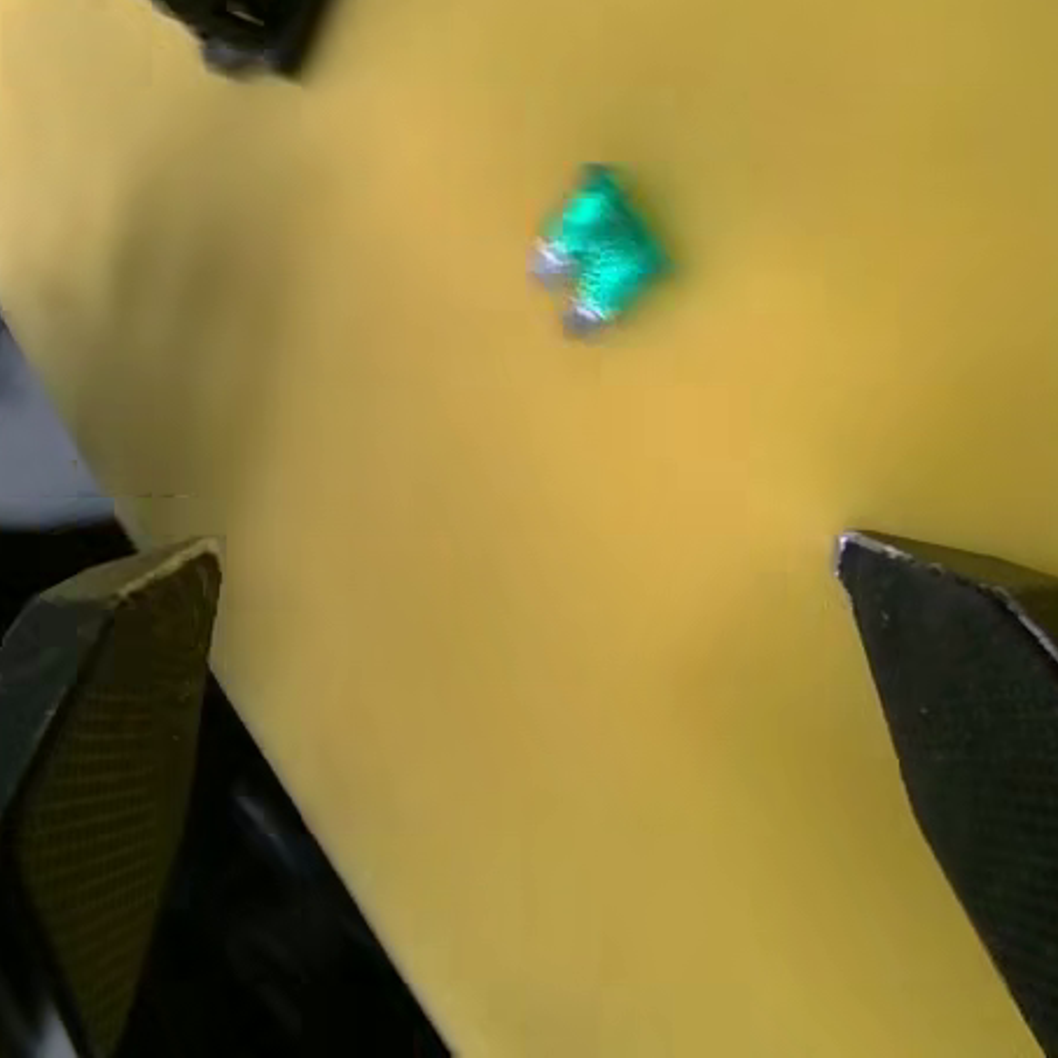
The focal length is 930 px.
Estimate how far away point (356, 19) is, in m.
0.17
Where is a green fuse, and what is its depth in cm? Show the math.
Pixel: (596, 253)
Edge pixels: (563, 204), (630, 311)
Size in pixels = sqrt((630 - 563)^2 + (311 - 204)^2) = 126 px
True size: about 1.6 cm
Depth = focal length * true size / size in pixels = 930 * 1.6 / 126 = 11.8 cm
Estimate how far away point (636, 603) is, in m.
0.12
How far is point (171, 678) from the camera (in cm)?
8.6
